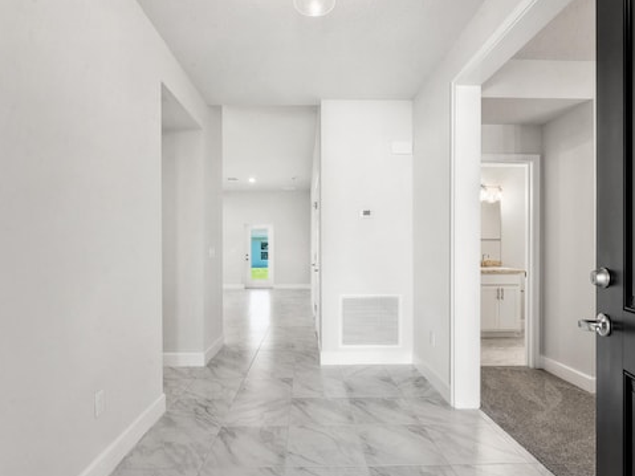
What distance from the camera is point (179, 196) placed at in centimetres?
393

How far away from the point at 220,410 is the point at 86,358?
1.24 m

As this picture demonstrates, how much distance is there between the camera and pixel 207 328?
401 centimetres

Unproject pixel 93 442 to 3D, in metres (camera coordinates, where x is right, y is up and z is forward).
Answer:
(-1.04, -0.95, 1.85)

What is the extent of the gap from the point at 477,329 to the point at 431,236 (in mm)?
844

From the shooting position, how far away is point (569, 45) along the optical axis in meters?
3.12

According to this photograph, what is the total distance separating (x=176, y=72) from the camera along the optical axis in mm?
3122

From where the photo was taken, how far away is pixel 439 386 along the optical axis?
3.14m

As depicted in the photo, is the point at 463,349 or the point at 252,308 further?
the point at 252,308

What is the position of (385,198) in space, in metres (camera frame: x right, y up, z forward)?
(0.66, 0.38, 3.99)

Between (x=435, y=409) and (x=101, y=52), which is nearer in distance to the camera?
(x=101, y=52)

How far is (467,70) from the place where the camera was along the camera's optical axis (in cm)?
267

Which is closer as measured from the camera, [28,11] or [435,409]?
[28,11]

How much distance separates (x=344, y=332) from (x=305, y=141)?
336 centimetres

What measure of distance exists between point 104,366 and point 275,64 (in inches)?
95.4

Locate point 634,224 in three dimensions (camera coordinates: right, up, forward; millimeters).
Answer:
(804, 33, 1045)

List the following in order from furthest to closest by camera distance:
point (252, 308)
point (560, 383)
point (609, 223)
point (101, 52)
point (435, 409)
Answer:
point (252, 308), point (560, 383), point (435, 409), point (101, 52), point (609, 223)

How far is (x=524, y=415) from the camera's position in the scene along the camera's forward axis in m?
2.73

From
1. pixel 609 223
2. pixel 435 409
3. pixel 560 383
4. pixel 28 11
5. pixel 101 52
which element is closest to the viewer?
pixel 609 223

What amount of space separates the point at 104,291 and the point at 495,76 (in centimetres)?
326

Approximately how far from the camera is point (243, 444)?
2.28m

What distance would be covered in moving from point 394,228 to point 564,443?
2.20 metres

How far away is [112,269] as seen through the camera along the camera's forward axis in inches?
81.0
